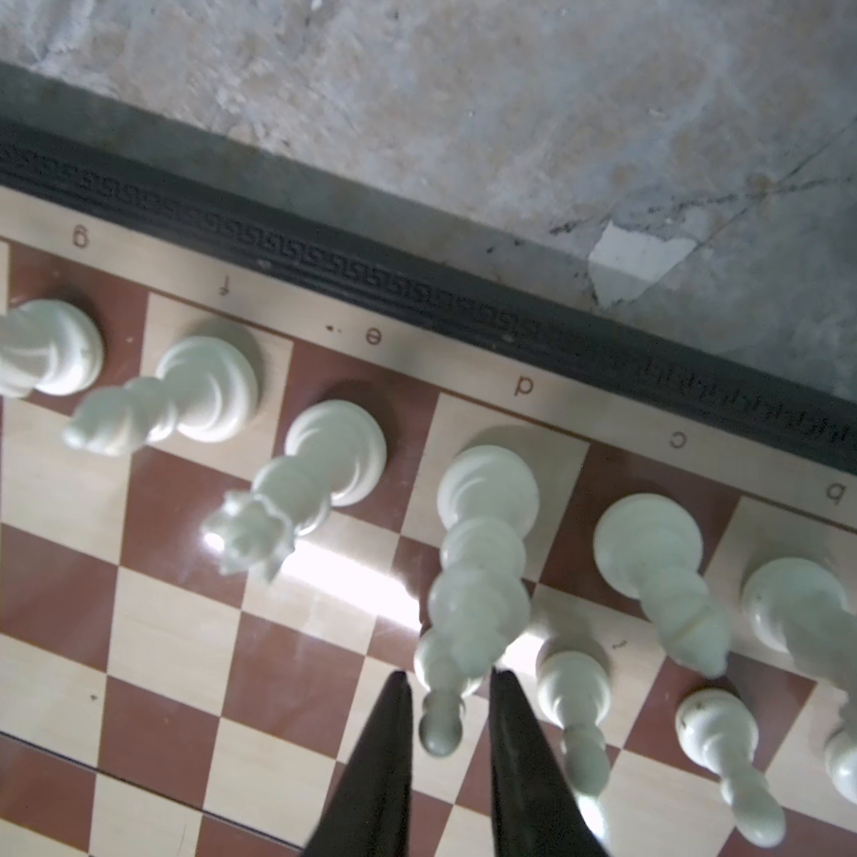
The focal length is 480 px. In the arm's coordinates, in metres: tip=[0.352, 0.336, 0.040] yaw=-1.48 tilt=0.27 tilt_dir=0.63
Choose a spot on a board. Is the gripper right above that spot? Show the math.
Board: at (188, 668)
Where the gripper would land: (451, 642)
Error right in the image ~ -0.066 m
Error up in the image ~ -0.012 m
Image right, in the arm's axes = (cos(yaw), sin(yaw)) = (cos(-1.48), sin(-1.48)) = (0.091, -0.996)
Image up, in the arm's axes = (-sin(yaw), cos(yaw)) = (0.996, 0.091)
Move = error right * image right + error up * image up = -0.066 * (0.091, -0.996) + (-0.012) * (0.996, 0.091) = (-0.018, 0.065) m
Goal = tip + move = (0.352, 0.336) + (-0.018, 0.065) = (0.334, 0.401) m
Length of the move = sqrt((-0.018)**2 + 0.065**2) = 0.067 m
Lined up (within 0.02 m)? 0.067 >= 0.02, so no
